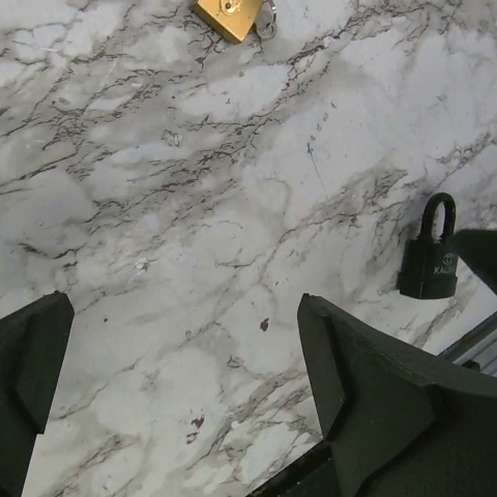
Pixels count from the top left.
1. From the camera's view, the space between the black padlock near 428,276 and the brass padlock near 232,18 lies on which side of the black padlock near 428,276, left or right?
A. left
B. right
A. left
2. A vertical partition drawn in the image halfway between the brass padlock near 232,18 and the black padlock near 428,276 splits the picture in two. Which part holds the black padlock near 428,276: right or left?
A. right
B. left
A. right
